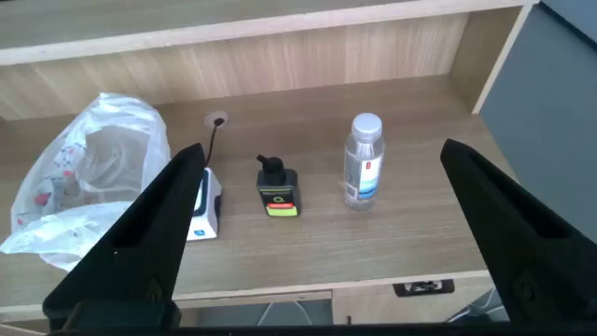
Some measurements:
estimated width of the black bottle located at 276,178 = 2.5 inches
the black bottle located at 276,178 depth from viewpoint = 18.2 inches
